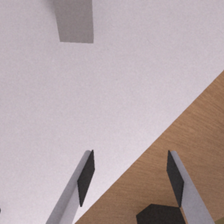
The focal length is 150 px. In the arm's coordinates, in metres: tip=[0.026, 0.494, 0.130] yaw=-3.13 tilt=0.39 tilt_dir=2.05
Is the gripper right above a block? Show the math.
Block: pixel (75, 20)
Going straight down, the gripper lands at: (116, 95)
Error right in the picture ≈ -0.028 m
Error up in the picture ≈ 0.077 m
Picture right, in the arm's axes = (cos(yaw), sin(yaw)) = (cos(-3.13), sin(-3.13)) = (-1.000, -0.012)
Picture up, in the arm's axes = (-sin(yaw), cos(yaw)) = (0.012, -1.000)
Move = error right × picture right + error up × picture up = -0.028 × (-1.000, -0.012) + 0.077 × (0.012, -1.000) = (0.029, -0.077) m
Target = tip + move = (0.026, 0.494) + (0.029, -0.077) = (0.055, 0.417) m
Distance to move = √(0.029² + (-0.077)²) = 0.082 m
Lined up (within 0.02 m)? 0.082 ≥ 0.02, so no
